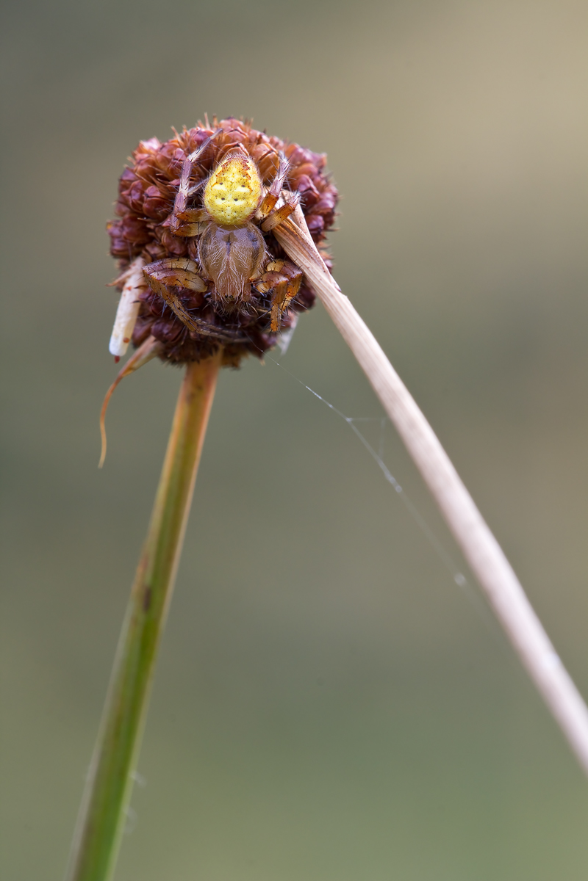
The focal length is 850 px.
From the lens, the spider at (228, 241) is about 49 mm away.
The photo places point (150, 198) at a depth of 51 mm.
The camera is separated from point (511, 606) by 32 mm.
Along the camera's viewing axis, point (178, 313) is 50 mm out.
Point (492, 569) sits 32 mm from the camera.
